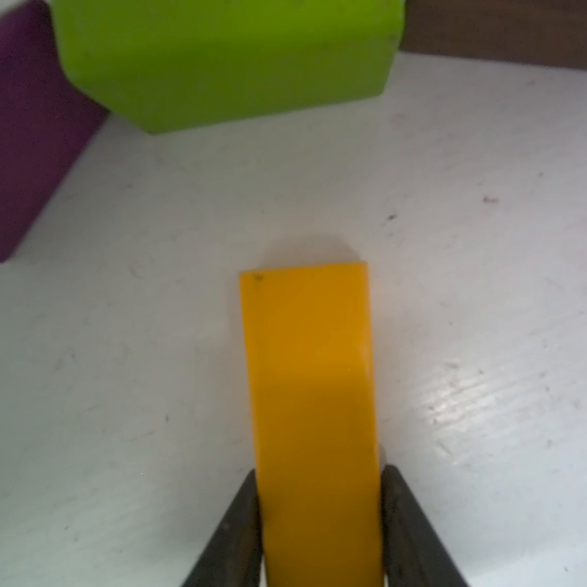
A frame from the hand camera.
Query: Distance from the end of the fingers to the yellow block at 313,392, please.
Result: 1.3 inches
